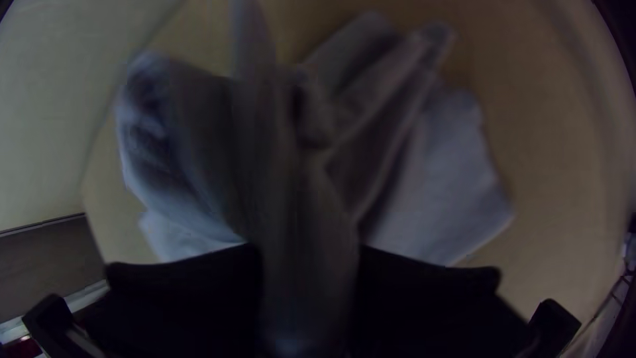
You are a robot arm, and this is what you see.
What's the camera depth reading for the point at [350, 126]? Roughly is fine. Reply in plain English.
It's 0.14 meters away.
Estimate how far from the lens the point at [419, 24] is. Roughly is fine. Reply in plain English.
Depth: 0.14 meters.
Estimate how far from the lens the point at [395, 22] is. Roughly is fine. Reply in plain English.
0.15 meters, roughly.
